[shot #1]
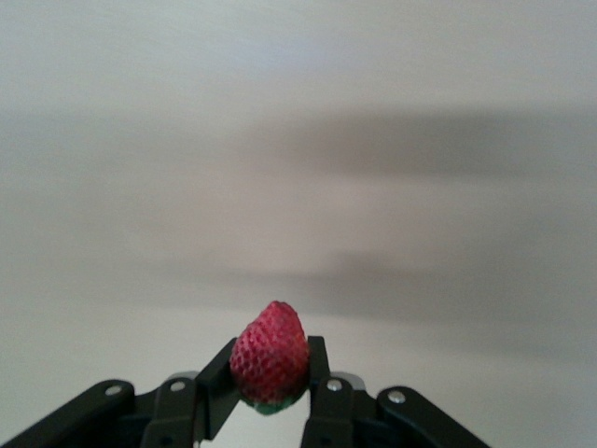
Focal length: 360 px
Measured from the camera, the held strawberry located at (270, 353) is twelve centimetres away.
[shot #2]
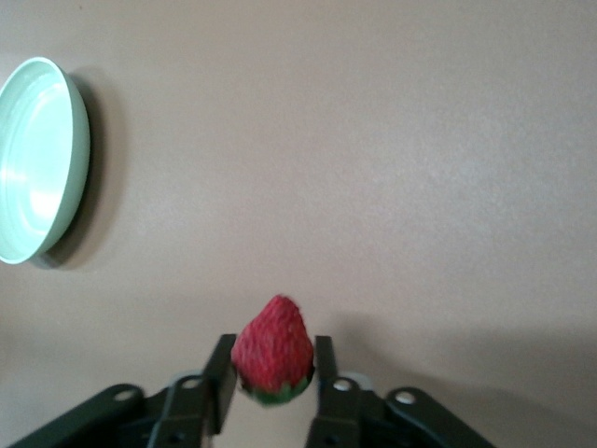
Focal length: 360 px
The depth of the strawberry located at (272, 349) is twelve centimetres.
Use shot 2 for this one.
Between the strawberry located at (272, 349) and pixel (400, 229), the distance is nine centimetres.
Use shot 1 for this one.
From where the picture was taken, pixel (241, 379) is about twelve centimetres away.
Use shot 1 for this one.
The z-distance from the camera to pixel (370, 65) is seventeen centimetres.
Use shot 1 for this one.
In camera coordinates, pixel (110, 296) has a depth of twenty-four centimetres.
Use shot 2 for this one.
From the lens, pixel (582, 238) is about fourteen centimetres away.
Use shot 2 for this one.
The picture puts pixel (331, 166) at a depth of twenty centimetres.
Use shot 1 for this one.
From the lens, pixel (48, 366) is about twenty-seven centimetres away.
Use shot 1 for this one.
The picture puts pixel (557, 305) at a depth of twenty-one centimetres.
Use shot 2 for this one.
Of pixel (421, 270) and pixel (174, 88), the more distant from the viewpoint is pixel (174, 88).
